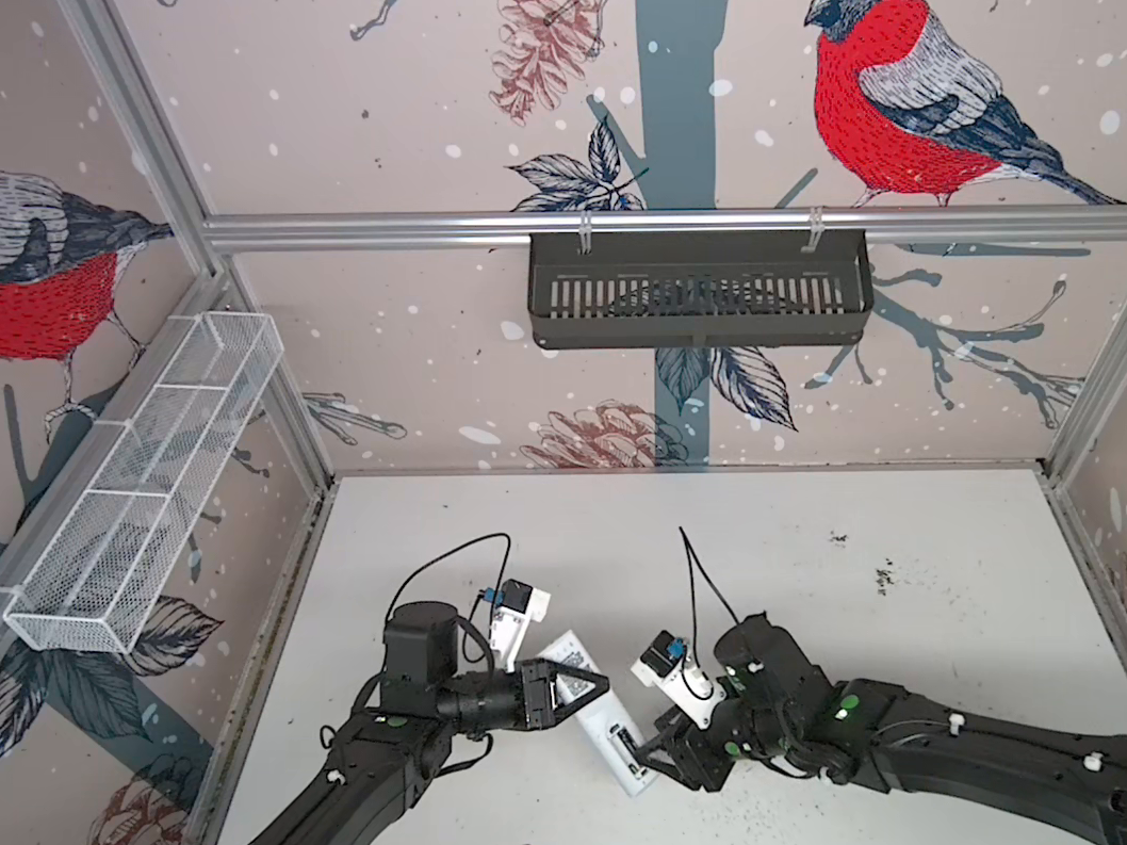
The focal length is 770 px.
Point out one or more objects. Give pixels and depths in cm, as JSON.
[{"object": "white wire mesh basket", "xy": [109, 571], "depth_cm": 73.2}]
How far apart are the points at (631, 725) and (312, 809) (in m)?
0.350
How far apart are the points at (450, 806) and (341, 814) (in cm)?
39.5
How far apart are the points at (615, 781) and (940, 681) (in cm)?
45.6
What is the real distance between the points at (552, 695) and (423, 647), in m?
0.148
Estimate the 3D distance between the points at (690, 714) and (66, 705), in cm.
61.4
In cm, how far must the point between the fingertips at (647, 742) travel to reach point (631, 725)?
2.7
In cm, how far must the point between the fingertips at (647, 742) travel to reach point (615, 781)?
5.2
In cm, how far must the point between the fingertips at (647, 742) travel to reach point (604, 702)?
6.5
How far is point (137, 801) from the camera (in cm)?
86.0
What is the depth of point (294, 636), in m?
1.068
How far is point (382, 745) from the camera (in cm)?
61.6
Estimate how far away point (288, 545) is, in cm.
123.6
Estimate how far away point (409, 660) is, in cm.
67.5
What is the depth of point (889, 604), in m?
1.079
